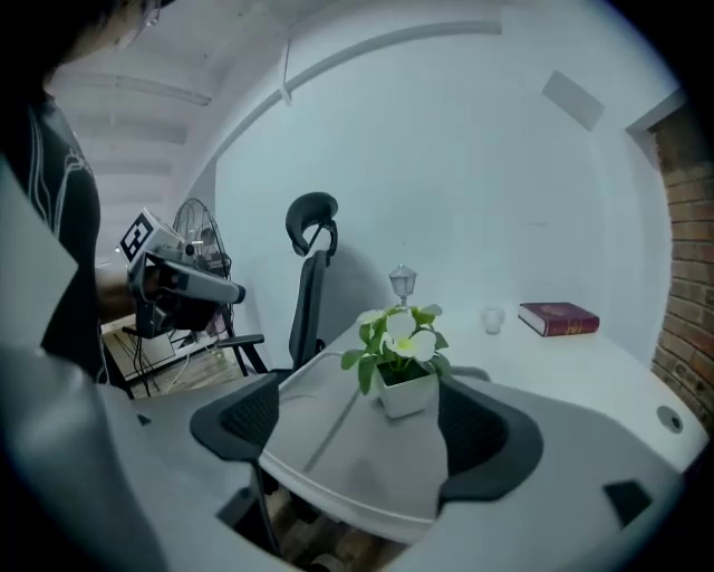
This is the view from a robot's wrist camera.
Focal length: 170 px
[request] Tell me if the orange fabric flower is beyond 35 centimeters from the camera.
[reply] I can't spot any orange fabric flower.
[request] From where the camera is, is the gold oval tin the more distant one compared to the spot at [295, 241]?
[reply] I can't find the gold oval tin in this picture.
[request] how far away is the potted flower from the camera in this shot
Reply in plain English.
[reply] In camera coordinates, the potted flower has a depth of 15.9 centimeters.
